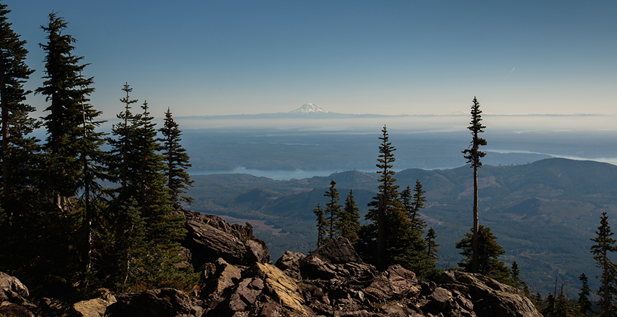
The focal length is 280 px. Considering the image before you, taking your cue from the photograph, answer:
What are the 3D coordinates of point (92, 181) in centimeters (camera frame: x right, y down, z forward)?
(-1461, 156, 1858)

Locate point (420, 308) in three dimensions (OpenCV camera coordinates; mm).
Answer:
(6706, 8969, 16469)

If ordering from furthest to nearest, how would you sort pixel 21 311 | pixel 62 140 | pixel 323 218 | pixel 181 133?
1. pixel 323 218
2. pixel 181 133
3. pixel 62 140
4. pixel 21 311

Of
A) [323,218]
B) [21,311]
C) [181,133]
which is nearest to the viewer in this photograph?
[21,311]

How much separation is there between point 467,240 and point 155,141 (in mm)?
36169

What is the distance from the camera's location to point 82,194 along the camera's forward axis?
18.5 metres

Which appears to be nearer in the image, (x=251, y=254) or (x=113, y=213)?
(x=113, y=213)

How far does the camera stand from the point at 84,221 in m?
18.3

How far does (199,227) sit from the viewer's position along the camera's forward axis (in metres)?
24.8

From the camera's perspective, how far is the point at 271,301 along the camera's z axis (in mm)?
13516

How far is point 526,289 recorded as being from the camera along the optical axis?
192ft

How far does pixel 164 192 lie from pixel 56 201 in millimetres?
7075

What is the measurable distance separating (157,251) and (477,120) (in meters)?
30.3

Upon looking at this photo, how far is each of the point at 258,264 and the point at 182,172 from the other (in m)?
19.1

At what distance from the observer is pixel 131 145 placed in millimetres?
18562

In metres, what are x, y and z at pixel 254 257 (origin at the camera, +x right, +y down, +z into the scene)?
(-4.64, 8.50, 23.69)

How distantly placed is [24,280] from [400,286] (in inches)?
906

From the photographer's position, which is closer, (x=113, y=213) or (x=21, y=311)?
(x=21, y=311)

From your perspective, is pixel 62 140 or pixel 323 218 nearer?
pixel 62 140

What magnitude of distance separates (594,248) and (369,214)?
2943 cm

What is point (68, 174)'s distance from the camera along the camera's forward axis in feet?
59.1

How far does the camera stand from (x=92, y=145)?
18094 millimetres

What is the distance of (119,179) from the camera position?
61.4ft
